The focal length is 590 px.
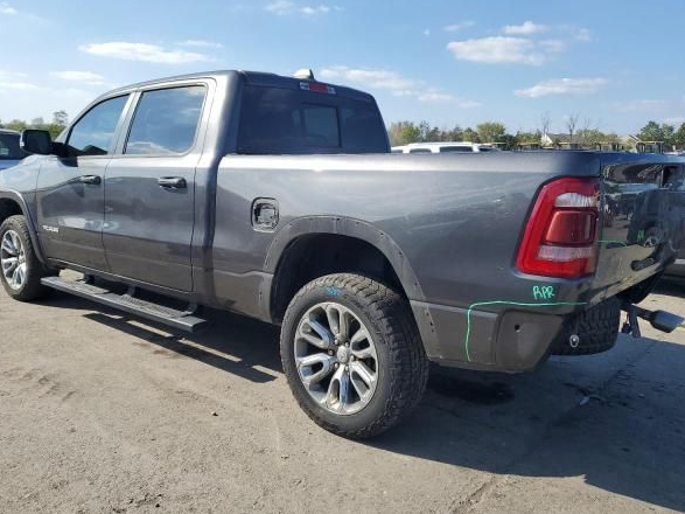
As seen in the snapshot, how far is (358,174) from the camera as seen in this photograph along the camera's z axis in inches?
116

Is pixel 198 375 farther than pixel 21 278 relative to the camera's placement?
No

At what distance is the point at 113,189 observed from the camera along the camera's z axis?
4.31 m

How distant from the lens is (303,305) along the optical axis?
3.21 m

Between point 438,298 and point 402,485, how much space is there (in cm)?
86

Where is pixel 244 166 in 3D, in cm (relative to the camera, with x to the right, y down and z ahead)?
(-57, -53, 345)

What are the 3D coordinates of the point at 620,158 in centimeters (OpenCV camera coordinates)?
(124, -44, 262)

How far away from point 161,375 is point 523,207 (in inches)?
104

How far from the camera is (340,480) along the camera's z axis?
2.73 metres

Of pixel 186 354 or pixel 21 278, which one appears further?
pixel 21 278

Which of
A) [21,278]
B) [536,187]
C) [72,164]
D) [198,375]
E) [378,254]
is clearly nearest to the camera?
[536,187]

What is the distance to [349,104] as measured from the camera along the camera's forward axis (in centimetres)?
473

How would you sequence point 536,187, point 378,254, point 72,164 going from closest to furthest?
point 536,187
point 378,254
point 72,164

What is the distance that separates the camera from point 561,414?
3.49 metres

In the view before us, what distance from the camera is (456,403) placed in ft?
11.8

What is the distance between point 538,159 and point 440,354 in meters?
0.99

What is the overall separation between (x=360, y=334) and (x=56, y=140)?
11.8 feet

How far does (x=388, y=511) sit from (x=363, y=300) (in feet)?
3.13

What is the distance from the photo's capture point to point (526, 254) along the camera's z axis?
2452 mm

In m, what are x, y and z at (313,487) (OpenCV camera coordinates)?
(-0.13, 1.03, 2.67)

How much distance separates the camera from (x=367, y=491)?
265 centimetres

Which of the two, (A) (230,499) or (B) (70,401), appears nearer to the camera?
(A) (230,499)

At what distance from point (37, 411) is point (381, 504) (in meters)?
2.05
